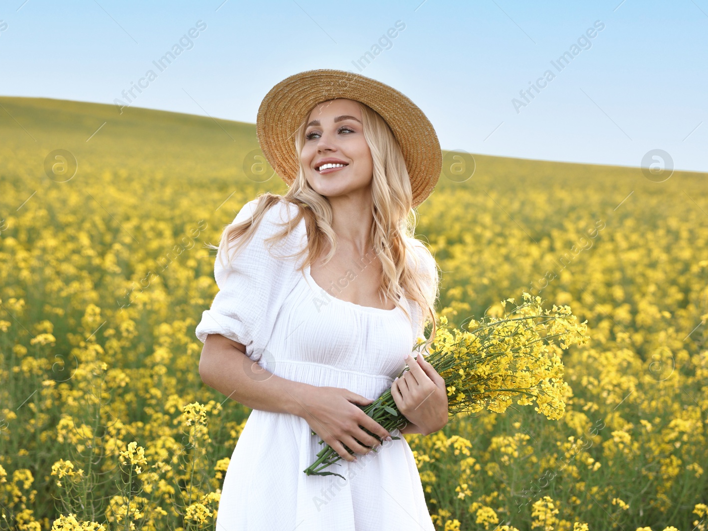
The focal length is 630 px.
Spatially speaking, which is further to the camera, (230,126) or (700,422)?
(230,126)

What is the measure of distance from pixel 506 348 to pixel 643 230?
10.9 m

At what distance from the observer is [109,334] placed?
4.84 meters

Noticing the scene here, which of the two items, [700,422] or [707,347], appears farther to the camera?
[707,347]

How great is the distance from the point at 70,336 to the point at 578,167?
3244 cm

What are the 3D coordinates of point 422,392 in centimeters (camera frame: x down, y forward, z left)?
(32, 159, -17)

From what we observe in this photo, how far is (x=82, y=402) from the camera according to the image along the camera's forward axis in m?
3.54

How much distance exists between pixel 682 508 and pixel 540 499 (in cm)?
81

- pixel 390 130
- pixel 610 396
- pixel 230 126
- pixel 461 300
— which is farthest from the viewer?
pixel 230 126

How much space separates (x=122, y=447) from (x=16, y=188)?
11.7 meters

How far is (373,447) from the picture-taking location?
1.68 meters

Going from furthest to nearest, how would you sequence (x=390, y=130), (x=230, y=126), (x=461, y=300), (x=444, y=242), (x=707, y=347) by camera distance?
(x=230, y=126) → (x=444, y=242) → (x=461, y=300) → (x=707, y=347) → (x=390, y=130)

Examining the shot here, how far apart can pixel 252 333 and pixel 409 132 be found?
827mm

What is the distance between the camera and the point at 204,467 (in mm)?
2695

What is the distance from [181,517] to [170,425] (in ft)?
3.19

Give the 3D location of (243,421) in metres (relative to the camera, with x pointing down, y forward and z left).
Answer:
(0.93, 3.78, 0.66)

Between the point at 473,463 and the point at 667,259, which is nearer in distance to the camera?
the point at 473,463

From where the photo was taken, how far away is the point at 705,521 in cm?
295

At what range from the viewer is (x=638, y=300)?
7219mm

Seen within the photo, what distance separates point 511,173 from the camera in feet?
91.5

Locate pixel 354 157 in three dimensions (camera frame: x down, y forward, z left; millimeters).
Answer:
(-315, 1838, 0)

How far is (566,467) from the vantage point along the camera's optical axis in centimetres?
303

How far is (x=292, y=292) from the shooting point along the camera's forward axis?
171cm
